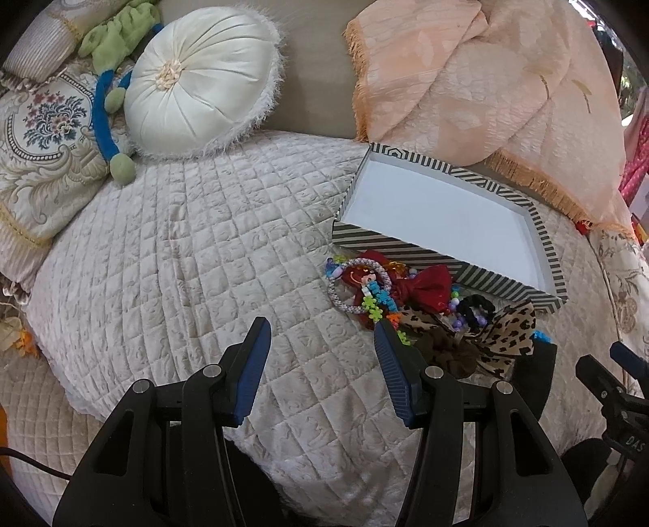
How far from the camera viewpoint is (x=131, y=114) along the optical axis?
350 millimetres

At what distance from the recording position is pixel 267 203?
0.336 meters

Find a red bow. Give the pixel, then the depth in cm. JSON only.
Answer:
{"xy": [426, 288], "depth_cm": 23.0}

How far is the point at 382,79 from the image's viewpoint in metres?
0.341

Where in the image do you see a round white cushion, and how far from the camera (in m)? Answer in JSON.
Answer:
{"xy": [194, 84], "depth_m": 0.321}

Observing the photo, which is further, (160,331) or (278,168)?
(278,168)

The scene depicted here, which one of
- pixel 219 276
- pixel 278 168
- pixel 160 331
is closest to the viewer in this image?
pixel 160 331

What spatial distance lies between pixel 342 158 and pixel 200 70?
0.324 meters

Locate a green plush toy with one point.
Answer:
(118, 36)

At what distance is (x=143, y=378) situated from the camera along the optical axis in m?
0.186

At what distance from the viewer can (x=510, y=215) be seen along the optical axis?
13.83 inches

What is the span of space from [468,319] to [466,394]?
0.612ft

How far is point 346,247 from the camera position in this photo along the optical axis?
0.279m

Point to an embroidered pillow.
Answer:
(41, 134)

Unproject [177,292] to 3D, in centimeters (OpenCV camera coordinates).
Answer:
(-15.5, 2.8, 23.8)

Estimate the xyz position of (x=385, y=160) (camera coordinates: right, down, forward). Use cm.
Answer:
(11.3, -18.3, 39.9)

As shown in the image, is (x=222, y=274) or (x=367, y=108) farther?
(x=367, y=108)

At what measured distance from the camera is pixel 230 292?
0.246 meters

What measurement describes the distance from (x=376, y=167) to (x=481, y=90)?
279 mm

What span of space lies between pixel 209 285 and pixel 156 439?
0.709ft

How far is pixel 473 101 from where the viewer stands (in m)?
0.329
